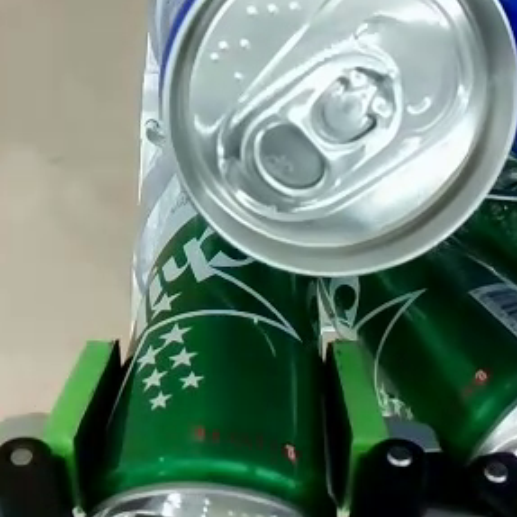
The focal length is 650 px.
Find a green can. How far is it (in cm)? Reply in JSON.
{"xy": [211, 496], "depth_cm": 9.4}
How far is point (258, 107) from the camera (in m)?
0.087
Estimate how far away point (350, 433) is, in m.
0.108
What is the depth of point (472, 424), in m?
0.117
